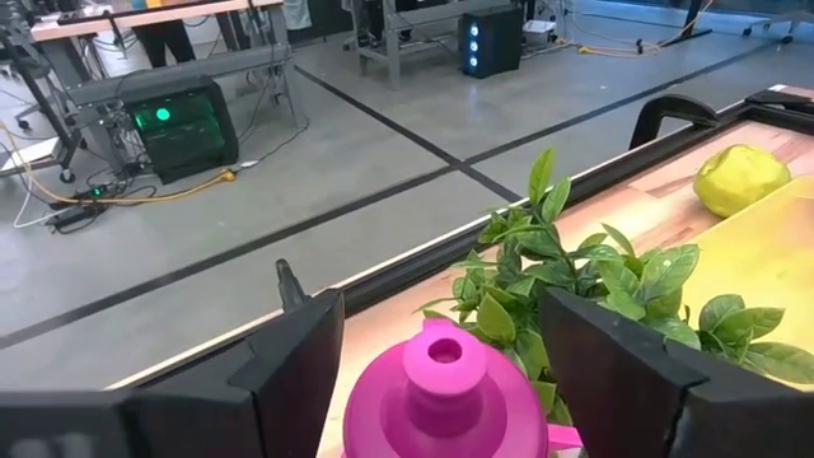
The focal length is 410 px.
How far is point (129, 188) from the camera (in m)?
2.384
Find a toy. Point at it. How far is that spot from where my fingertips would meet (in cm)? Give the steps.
Where the fingertips would meet: at (447, 305), depth ≈ 11.0 cm
Toy: at (438, 395), depth ≈ 7.5 cm
Forward = object depth − fingertip depth = 7.5 − 11.0 = -3.5 cm
Right of the fingertips ≈ -0.5 cm
Down from the fingertips ≈ 1.1 cm
Total distance = √(forward² + right² + down²) = √((-3.5)² + (-0.5)² + 1.1²) = 3.7 cm
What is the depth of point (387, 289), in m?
0.367
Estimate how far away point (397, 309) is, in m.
0.355
